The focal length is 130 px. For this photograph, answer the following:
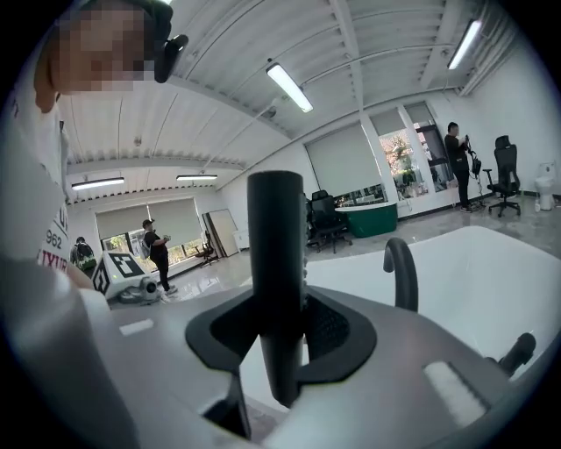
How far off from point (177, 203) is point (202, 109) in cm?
380.2

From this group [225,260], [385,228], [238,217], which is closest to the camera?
[385,228]

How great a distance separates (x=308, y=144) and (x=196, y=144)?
2710 mm

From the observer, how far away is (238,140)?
2715 mm

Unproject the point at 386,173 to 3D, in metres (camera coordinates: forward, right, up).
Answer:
(2.393, 2.256, 1.059)

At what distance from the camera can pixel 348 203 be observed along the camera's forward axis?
122.39 inches

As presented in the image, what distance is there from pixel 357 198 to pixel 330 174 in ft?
2.998

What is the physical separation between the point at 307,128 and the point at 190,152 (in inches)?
110.84

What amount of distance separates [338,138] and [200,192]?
502.2 cm

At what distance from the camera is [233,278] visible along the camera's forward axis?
2.519m

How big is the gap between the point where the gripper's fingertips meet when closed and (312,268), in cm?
78.9

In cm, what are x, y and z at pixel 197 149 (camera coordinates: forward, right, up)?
(243.5, -192.8, 160.5)

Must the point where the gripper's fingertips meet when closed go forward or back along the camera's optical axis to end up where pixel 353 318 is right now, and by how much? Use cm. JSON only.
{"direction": "back", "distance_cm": 5.3}

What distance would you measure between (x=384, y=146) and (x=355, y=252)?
8.329 ft

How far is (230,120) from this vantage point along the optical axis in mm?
1992

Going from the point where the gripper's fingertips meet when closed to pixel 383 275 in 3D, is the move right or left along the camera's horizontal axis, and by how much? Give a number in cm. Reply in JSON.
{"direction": "right", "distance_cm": 56.8}

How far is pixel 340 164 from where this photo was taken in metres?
2.962

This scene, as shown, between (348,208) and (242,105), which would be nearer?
(242,105)

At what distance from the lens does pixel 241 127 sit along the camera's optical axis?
2.286 metres

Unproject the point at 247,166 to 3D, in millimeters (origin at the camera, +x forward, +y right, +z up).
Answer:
(4060, -1185, 1802)

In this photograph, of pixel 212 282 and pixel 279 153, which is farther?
pixel 279 153

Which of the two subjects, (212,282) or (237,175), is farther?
(237,175)

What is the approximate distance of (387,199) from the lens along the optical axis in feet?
8.579

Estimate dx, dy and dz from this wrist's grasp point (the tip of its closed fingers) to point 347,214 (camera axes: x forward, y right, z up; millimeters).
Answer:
(2256, 1216, 181)

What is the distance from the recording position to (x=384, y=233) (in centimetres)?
213.0

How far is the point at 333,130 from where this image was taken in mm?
2745

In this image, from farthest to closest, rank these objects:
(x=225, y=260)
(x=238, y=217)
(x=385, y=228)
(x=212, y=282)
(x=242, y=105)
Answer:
(x=238, y=217) → (x=225, y=260) → (x=212, y=282) → (x=385, y=228) → (x=242, y=105)
